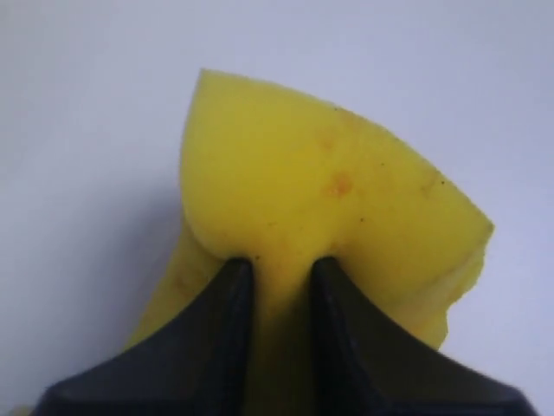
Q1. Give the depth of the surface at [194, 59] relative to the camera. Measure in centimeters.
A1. Approximately 23.5 cm.

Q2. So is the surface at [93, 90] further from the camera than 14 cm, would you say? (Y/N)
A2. Y.

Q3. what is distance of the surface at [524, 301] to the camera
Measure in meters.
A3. Approximately 0.194 m.

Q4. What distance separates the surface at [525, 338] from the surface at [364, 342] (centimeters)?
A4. Approximately 15.4 cm.

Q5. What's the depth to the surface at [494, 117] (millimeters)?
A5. Approximately 226 mm.

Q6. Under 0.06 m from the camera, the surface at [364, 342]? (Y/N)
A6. N.

